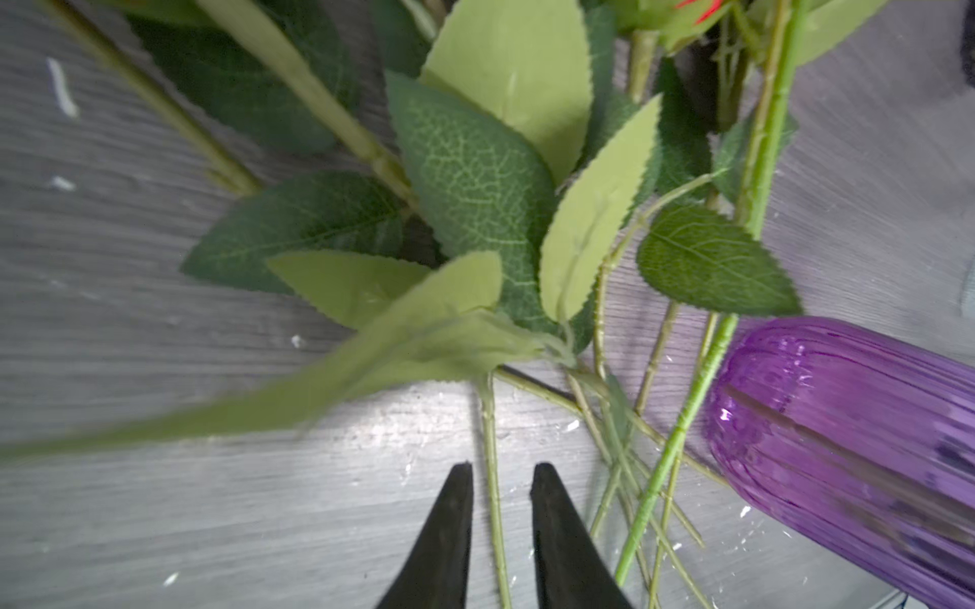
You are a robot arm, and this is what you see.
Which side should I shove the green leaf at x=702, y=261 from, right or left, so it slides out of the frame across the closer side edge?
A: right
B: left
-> B
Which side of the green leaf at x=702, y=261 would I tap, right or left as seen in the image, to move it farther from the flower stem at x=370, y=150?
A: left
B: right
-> A
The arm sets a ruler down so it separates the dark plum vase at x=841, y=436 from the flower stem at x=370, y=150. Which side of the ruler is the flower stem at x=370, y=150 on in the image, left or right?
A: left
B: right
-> A
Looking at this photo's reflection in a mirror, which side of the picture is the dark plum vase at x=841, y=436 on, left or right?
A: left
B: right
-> A
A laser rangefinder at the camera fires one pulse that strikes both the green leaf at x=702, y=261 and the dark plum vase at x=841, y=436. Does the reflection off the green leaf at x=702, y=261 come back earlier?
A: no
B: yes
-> B
